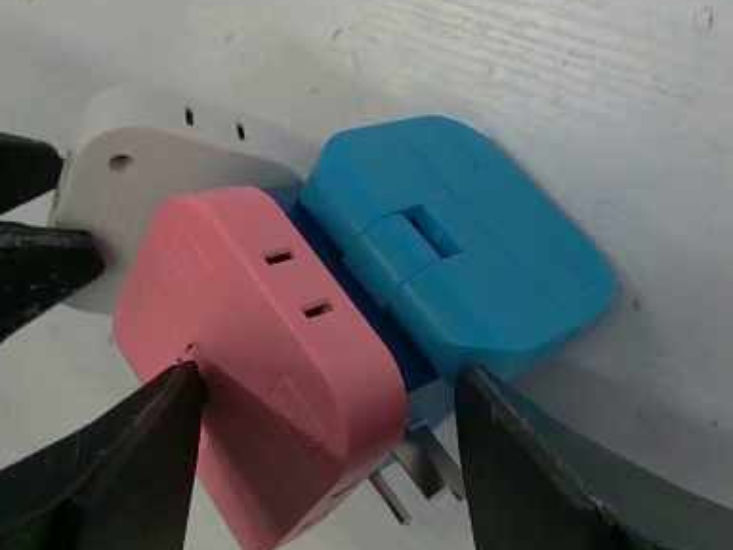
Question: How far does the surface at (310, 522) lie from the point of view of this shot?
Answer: around 0.142 meters

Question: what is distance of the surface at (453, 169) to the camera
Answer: around 0.178 meters

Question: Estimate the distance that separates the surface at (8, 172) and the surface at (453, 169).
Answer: around 0.117 meters

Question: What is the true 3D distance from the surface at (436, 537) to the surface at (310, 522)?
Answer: around 0.082 meters

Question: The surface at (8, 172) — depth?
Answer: around 0.196 meters

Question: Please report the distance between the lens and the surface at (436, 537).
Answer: around 0.213 meters

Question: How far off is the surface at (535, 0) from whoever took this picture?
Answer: around 0.190 meters

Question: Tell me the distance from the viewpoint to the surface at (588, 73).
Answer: around 0.183 meters

